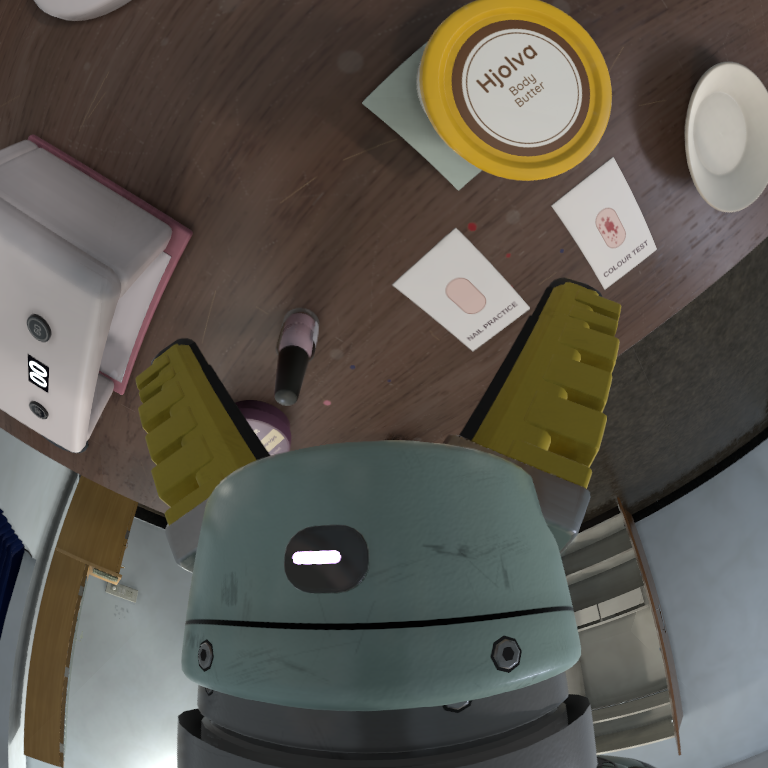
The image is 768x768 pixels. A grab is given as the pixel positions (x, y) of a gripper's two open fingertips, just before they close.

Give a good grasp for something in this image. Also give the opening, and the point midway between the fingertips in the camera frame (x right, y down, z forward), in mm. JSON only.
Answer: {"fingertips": [[269, 349], [316, 367]], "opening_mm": 31, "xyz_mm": [-55, -15, 215]}

